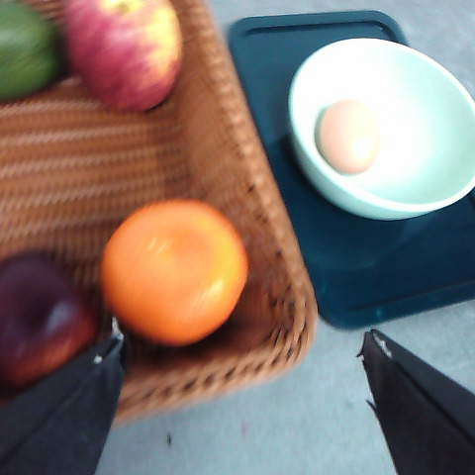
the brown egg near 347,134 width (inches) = 1.9
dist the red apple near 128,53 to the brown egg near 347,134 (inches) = 6.3
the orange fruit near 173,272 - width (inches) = 2.9
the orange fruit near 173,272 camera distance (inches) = 8.7
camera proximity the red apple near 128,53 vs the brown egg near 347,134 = red apple
